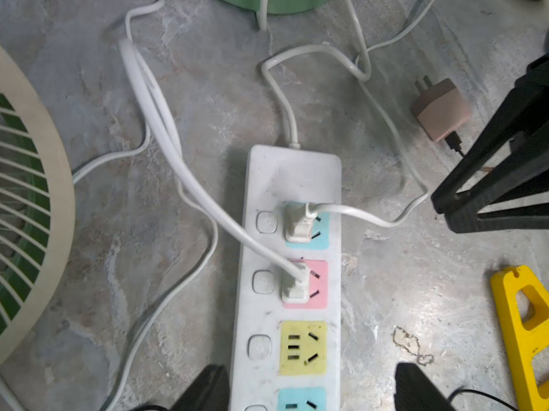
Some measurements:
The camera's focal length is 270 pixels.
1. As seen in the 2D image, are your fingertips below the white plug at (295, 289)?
Yes.
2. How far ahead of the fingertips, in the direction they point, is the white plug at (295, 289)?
87 mm.
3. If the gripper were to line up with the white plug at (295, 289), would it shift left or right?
Left.
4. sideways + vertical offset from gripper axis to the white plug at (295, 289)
11 mm to the left, 37 mm down.
